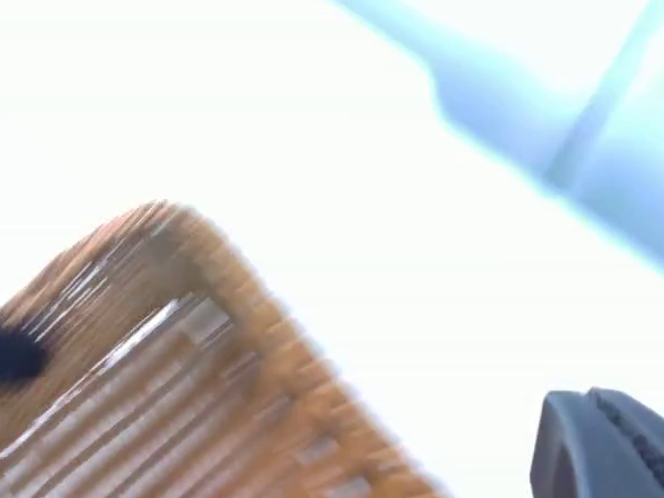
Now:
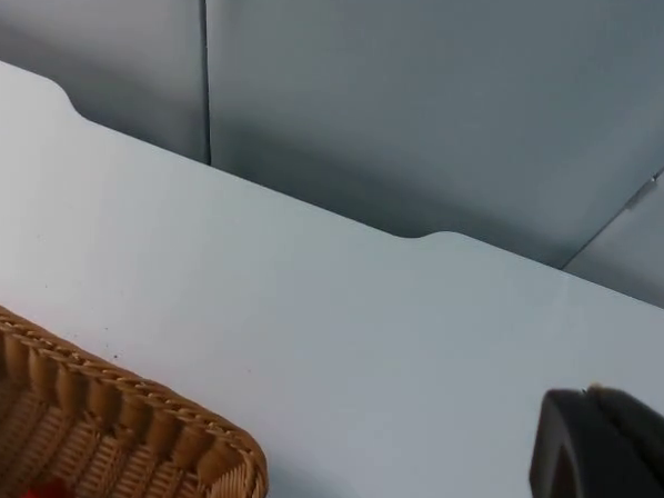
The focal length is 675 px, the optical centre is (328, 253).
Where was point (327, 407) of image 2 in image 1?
out of view
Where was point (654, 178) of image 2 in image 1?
out of view
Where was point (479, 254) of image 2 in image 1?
out of view
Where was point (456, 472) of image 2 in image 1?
out of view
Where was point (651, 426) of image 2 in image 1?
on the gripper
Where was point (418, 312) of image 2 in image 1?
out of view
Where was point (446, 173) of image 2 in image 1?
out of view
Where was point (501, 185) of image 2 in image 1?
out of view
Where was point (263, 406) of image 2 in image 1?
out of view
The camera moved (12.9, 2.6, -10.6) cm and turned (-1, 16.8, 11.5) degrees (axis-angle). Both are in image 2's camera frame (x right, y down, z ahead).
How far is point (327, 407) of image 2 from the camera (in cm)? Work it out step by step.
Match in image 1: out of view, so can't triangulate
Estimated depth ≈ 57.8 cm
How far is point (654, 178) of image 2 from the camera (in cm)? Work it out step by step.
Match in image 1: out of view, so can't triangulate
Estimated depth ≈ 57.4 cm
